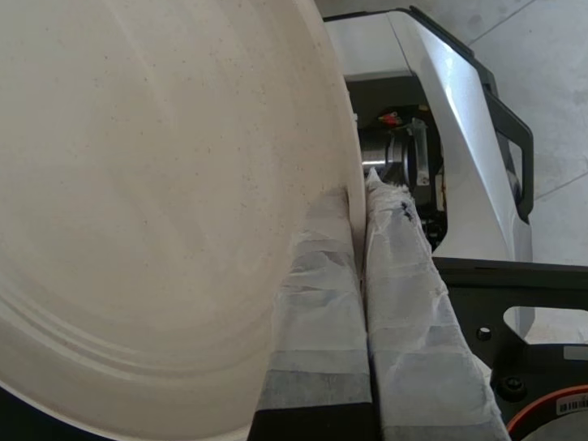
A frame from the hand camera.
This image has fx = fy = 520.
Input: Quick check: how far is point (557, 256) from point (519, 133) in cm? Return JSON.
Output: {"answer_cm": 38}
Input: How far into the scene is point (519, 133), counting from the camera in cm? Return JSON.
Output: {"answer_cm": 84}
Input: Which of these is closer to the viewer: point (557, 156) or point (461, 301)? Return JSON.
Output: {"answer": "point (461, 301)"}
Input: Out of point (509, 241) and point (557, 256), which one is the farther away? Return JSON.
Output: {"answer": "point (557, 256)"}
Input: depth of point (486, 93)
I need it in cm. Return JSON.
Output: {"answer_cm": 81}
